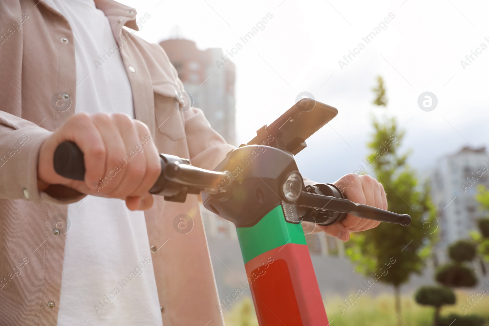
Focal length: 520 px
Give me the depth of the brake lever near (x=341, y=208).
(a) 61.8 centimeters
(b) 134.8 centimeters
a
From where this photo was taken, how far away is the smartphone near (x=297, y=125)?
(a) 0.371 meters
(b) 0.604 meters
b
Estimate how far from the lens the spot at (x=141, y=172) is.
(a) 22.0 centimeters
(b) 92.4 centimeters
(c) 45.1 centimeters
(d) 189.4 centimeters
c
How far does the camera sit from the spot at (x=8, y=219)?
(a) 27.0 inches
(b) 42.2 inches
a
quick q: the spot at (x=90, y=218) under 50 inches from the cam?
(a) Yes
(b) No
a
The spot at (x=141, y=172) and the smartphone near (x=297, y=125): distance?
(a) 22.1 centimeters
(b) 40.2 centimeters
a
